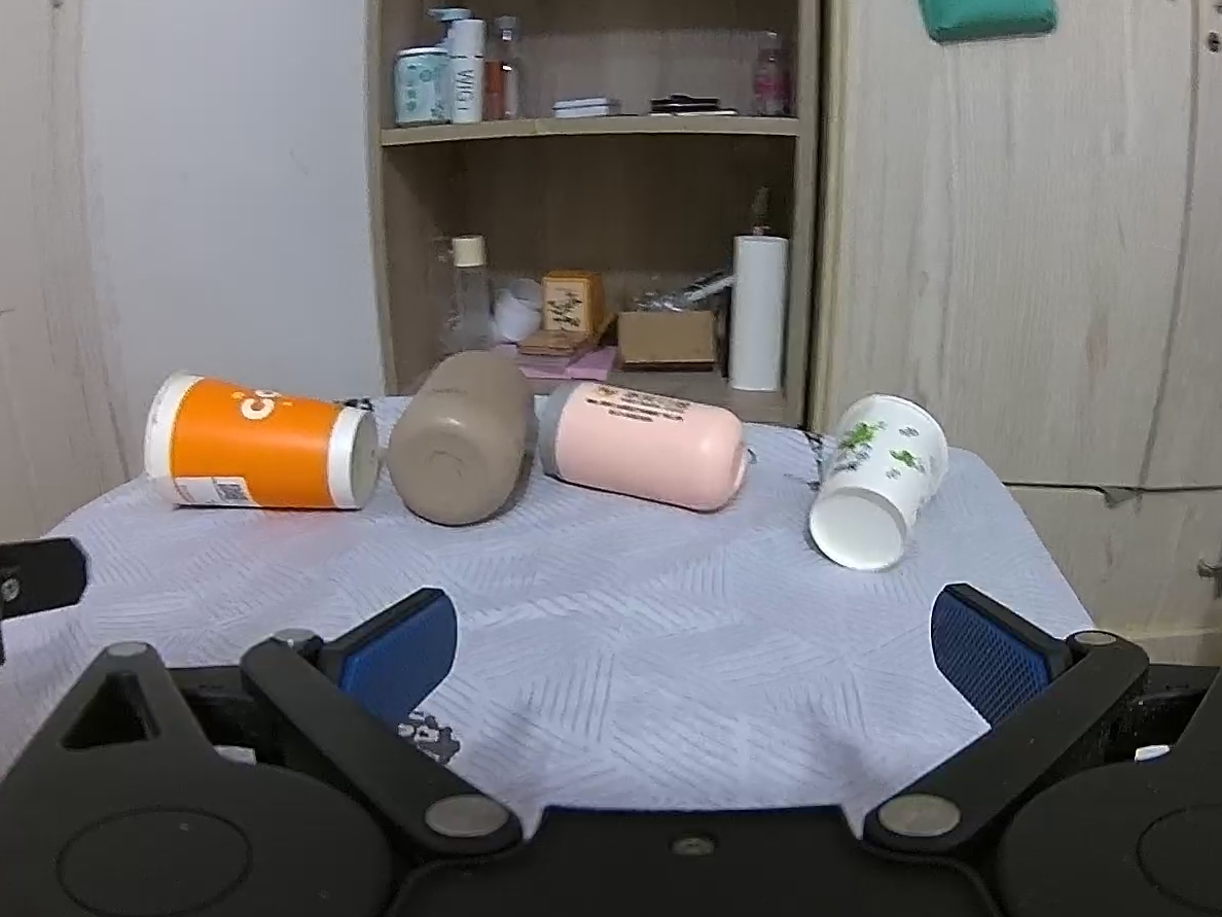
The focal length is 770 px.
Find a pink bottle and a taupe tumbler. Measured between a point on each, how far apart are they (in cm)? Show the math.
Pink bottle: at (643, 448), depth ≈ 43.7 cm
Taupe tumbler: at (463, 453), depth ≈ 40.0 cm
Offset across the image ≈ 9.5 cm
Depth offset = 43.7 - 40.0 = 3.7 cm
Straight-line distance = sqrt(offset across the image^2 + depth offset^2) = sqrt(9.5^2 + 3.7^2) = 10.2 cm
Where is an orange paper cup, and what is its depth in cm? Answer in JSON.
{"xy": [262, 458], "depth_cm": 39.9}
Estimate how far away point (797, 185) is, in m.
0.770
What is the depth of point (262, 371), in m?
1.300
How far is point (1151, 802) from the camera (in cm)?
5.2
